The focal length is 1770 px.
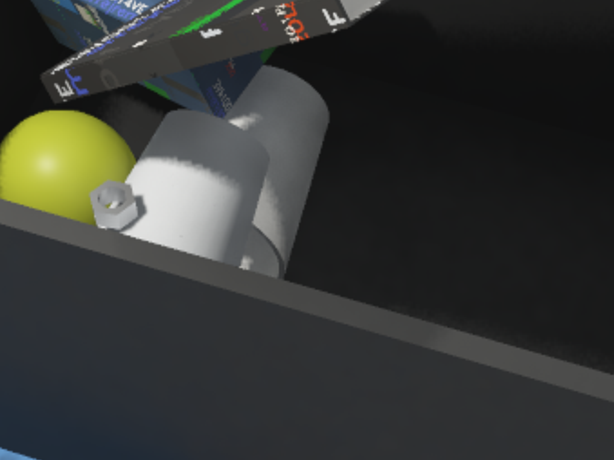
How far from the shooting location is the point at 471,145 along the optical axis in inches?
39.51

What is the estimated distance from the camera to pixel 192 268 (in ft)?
2.302

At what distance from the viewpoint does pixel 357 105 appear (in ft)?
3.358

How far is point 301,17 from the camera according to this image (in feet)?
2.134

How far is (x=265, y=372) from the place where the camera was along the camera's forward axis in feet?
2.425

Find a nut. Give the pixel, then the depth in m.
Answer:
(118, 212), 0.805 m

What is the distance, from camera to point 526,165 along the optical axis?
994 millimetres

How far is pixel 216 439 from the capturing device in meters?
0.809

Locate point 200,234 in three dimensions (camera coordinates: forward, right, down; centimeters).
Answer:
(81.6, -4.9, 0.2)

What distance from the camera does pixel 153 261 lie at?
2.311 feet
